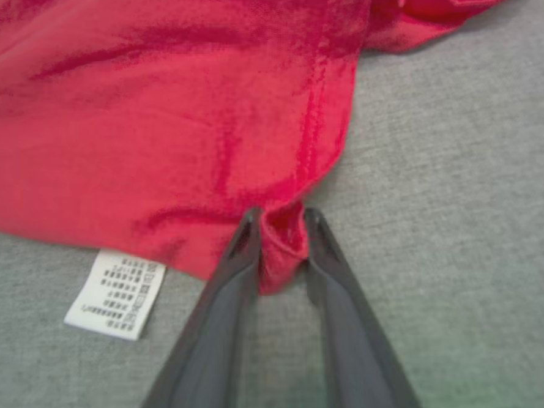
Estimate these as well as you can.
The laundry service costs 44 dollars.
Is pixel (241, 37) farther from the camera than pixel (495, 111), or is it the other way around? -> pixel (241, 37)
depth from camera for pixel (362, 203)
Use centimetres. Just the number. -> 9.4
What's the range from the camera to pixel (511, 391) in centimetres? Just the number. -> 6.5
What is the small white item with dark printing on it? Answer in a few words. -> A fabric care tag
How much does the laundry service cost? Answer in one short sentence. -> The laundry service costs 44 dollars.
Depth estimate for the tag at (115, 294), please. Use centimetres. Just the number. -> 9.3
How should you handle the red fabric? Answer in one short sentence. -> Keep a firm but gentle grip on it and lift slowly so it doesn't slip or snag.
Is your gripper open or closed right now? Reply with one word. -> Closed
